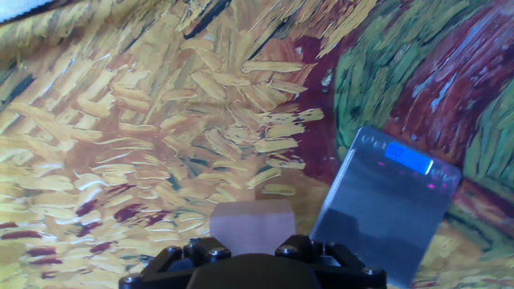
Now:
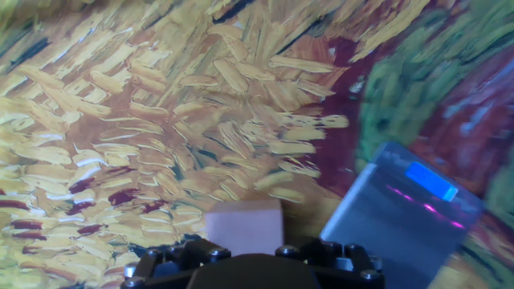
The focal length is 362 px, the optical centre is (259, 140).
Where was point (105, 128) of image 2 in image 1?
[100, 151]
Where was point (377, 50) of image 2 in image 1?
[340, 43]
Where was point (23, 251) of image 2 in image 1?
[42, 276]
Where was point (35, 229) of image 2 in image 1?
[50, 255]
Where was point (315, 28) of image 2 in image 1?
[280, 31]
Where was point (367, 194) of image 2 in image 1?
[350, 178]
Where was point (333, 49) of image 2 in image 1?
[300, 48]
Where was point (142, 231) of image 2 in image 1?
[150, 242]
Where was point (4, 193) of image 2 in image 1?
[16, 225]
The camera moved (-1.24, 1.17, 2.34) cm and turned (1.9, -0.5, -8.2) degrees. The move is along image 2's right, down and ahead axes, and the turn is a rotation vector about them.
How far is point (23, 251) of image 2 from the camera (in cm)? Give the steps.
Match in image 1: (42, 276)
Lens distortion: small
Without the rotation = (42, 276) rotated by (-1.9, 0.5, 8.2) degrees = (26, 257)
Parallax in y = 257 - 251 = 6 px, too small to triangulate
Depth by eye ~ 32.9 cm
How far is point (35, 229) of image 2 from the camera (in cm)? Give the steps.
Match in image 1: (50, 255)
Lens distortion: small
Without the rotation = (50, 255) rotated by (-1.9, 0.5, 8.2) degrees = (37, 237)
Parallax in y = 237 - 229 = 8 px, too small to triangulate
Depth by eye ~ 32.9 cm
